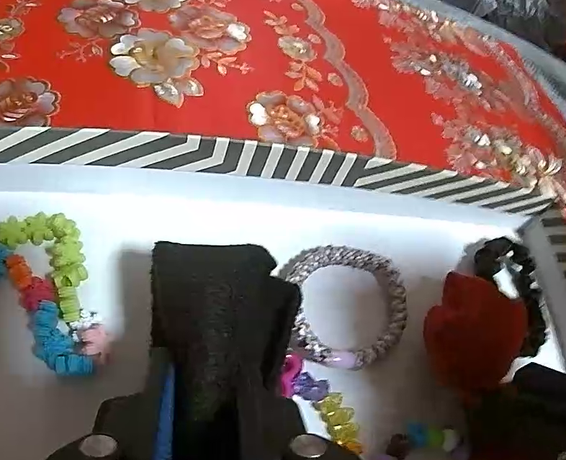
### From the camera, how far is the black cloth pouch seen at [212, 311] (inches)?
The black cloth pouch seen at [212, 311] is at a depth of 4.6 in.

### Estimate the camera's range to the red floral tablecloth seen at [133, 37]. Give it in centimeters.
Relative to the camera, the red floral tablecloth seen at [133, 37] sits at a depth of 25.0 cm.

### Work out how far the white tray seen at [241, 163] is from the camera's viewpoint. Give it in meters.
The estimated depth of the white tray seen at [241, 163] from the camera is 0.175 m.

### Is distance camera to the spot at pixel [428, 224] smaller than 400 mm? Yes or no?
yes

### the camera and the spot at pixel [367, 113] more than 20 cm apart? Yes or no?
yes

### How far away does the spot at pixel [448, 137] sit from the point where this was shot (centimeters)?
In camera coordinates, the spot at pixel [448, 137] has a depth of 29.9 cm.

